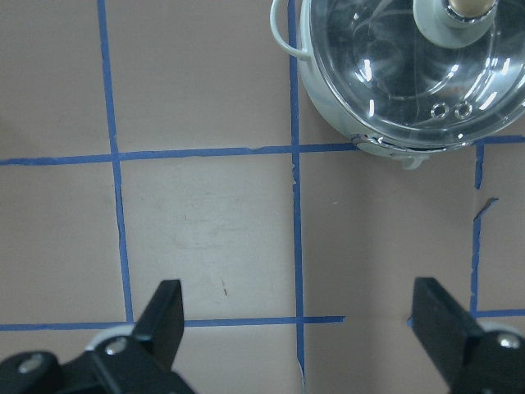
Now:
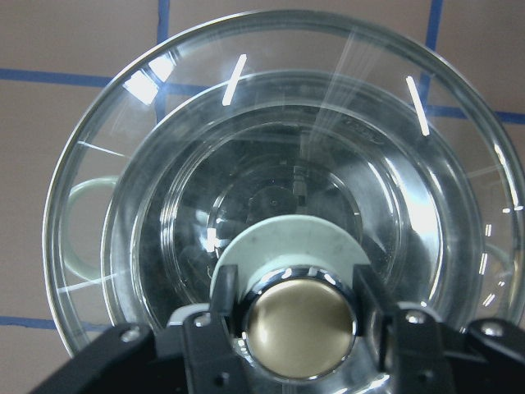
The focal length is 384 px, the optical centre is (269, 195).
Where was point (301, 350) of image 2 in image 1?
out of view
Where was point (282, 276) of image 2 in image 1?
out of view
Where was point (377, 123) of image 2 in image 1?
out of view
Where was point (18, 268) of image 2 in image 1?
[193, 110]
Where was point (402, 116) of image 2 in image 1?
out of view
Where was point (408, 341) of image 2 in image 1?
on the gripper
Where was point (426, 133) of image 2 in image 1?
out of view
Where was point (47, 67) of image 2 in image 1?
out of view
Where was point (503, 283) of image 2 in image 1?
out of view
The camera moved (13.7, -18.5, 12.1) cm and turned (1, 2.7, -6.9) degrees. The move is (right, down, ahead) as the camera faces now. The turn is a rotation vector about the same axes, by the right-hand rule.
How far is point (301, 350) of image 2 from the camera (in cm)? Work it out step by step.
In image 1: out of view, so can't triangulate
Estimated depth ~ 13.4 cm
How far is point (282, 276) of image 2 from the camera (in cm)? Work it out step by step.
In image 1: out of view, so can't triangulate
Estimated depth ~ 13.6 cm
